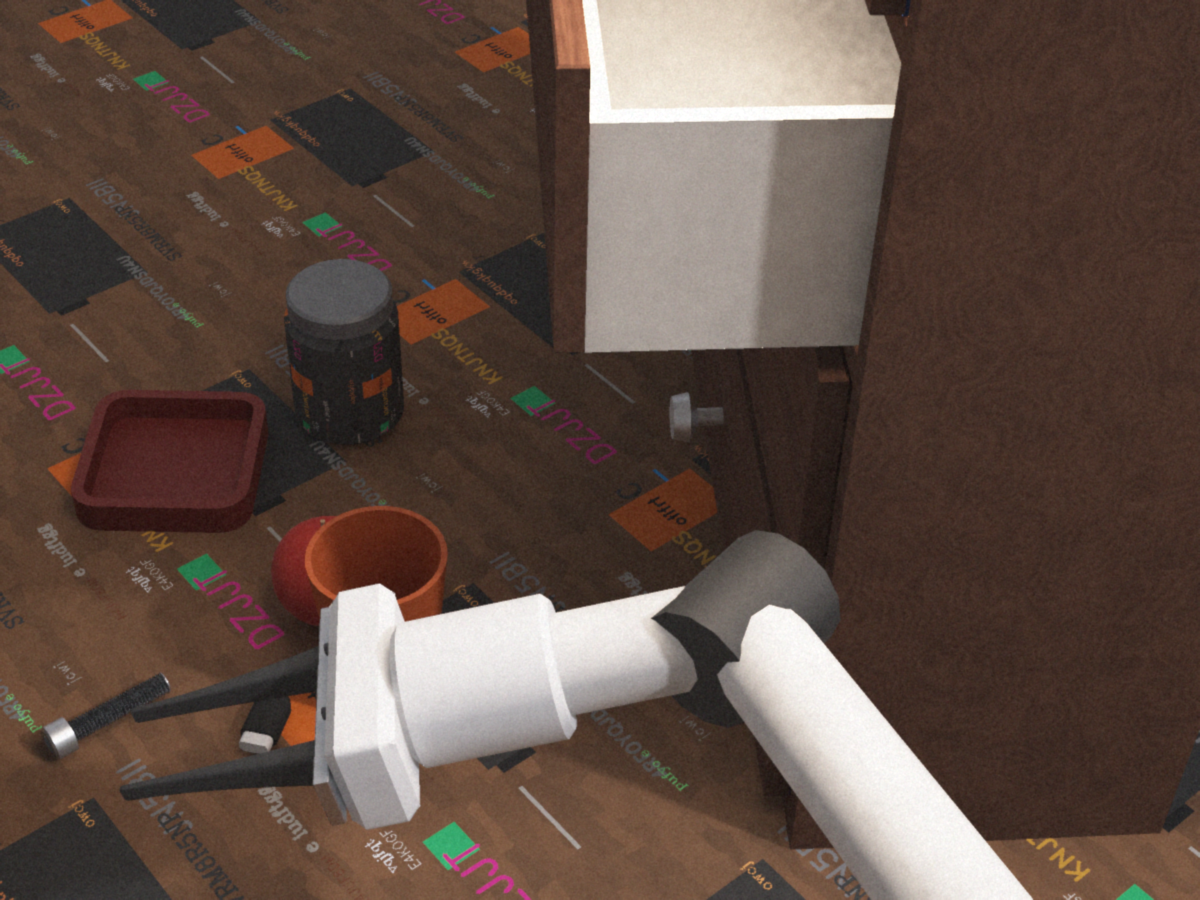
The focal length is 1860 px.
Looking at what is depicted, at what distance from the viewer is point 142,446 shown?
111.2cm

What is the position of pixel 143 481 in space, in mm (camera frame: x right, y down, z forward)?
(-267, 18, 1090)

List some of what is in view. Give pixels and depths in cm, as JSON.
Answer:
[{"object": "bolt", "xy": [102, 715], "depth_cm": 95.0}, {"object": "plug", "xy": [264, 724], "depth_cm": 94.8}]

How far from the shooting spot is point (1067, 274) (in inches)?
26.78

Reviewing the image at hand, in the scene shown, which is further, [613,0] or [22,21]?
[22,21]

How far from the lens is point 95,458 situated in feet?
3.571

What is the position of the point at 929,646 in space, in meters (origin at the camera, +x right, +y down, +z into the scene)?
(0.145, 0.086, 0.817)

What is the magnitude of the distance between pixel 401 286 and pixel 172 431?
0.644ft

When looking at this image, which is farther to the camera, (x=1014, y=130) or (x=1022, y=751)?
(x=1022, y=751)

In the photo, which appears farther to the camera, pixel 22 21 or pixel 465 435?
pixel 22 21

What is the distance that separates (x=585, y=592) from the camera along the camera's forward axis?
1.037 meters

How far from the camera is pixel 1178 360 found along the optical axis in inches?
28.05

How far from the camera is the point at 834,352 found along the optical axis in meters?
0.748

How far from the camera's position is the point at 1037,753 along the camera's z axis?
874 millimetres

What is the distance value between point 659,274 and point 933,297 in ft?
0.333

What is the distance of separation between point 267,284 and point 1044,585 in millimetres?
626

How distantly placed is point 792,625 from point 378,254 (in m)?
0.657

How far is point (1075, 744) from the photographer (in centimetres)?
87.2
